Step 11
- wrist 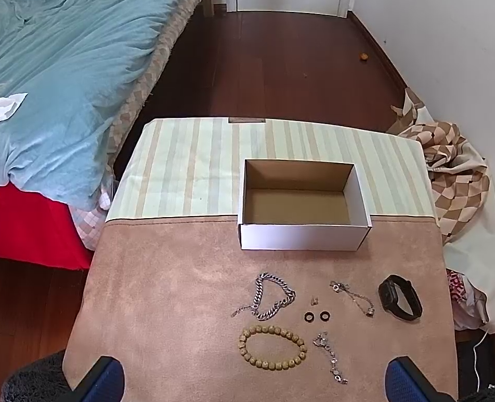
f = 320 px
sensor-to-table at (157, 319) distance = 15.9 inches
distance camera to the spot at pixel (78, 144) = 20.1 inches
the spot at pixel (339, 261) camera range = 18.0 inches
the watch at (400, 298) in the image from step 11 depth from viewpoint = 16.5 inches
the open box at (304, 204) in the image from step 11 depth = 20.3 inches
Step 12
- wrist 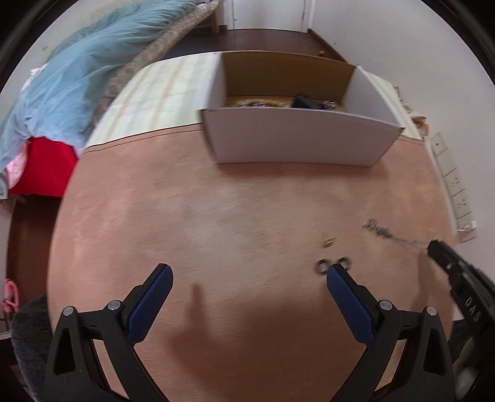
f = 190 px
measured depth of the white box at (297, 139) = 5.9 inches
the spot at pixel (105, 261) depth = 5.8 inches
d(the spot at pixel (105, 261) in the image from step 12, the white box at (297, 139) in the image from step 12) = 8.6 inches
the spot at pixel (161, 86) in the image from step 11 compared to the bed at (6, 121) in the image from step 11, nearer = the bed at (6, 121) in the image from step 11
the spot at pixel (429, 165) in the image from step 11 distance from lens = 36.0 inches
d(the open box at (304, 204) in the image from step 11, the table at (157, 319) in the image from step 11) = 11.4 inches
